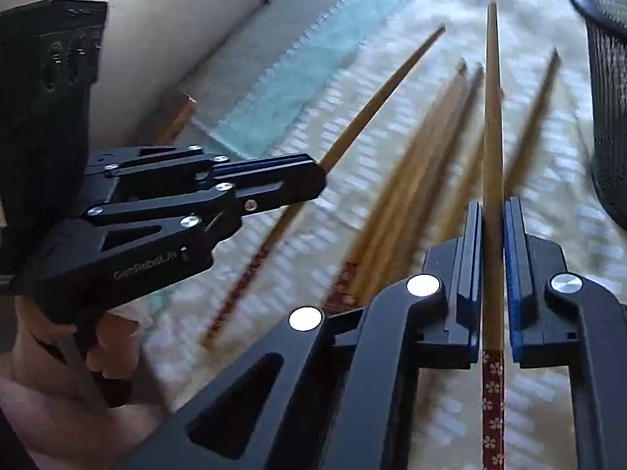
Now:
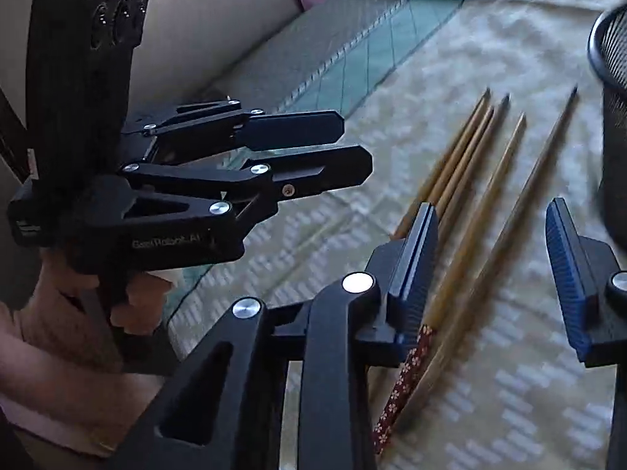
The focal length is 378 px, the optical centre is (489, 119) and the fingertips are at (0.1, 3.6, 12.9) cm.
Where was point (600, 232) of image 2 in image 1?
[597, 211]
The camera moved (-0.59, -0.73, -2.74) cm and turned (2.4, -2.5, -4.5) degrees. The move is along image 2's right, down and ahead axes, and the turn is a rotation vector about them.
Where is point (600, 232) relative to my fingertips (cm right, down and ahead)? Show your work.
Same point in image 1: (597, 211)
Lens distortion: small
With the camera's turn undone = (597, 211) rotated by (-2.4, 2.5, 4.5) degrees = (608, 238)
Parallax in x = 608 - 600 = 8 px, too small to triangulate
Estimated depth ≈ 17.6 cm
Right of the camera ≈ 5.5 cm
Down from the camera ≈ 5.6 cm
From the fingertips = (right, down, depth) - fingertips = (5.5, 5.6, 17.6) - (0.1, 3.6, 12.9) = (5.4, 2.0, 4.7) cm
If I closed now, would that point be between the fingertips? no
